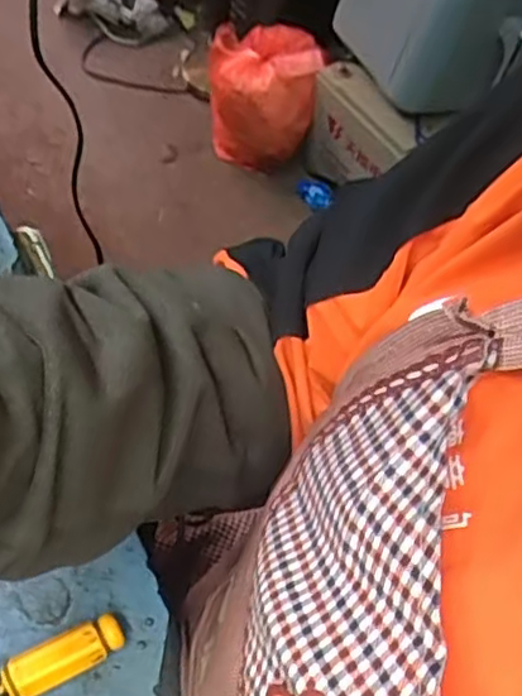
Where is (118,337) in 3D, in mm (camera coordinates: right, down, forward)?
(-51, -3, 274)

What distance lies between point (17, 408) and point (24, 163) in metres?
1.63

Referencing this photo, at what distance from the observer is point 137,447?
277 mm

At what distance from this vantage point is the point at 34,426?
0.751 feet

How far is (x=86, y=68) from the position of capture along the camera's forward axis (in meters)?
1.95

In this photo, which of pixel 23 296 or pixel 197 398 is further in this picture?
pixel 197 398

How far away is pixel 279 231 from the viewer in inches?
72.15

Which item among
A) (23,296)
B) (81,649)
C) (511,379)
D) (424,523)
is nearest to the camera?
(424,523)

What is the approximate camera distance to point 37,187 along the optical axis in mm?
1712

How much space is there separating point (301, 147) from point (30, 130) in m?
0.58

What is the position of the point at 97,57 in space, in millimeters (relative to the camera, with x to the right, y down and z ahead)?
(-398, -686, 1975)

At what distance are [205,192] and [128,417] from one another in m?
1.55

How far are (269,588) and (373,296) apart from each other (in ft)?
0.38

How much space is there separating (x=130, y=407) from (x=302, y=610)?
94 mm

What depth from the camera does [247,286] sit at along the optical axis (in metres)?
0.37

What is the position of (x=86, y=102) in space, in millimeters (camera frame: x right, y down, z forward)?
(-398, -541, 1830)

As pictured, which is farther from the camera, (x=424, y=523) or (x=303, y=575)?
(x=303, y=575)

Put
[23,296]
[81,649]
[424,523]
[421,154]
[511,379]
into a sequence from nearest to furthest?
[424,523]
[511,379]
[23,296]
[421,154]
[81,649]

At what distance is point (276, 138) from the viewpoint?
1720 millimetres

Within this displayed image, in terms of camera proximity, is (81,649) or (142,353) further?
(81,649)

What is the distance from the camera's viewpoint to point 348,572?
0.21m

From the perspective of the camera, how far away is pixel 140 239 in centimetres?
170.4

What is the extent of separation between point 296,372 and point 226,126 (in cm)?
148.4
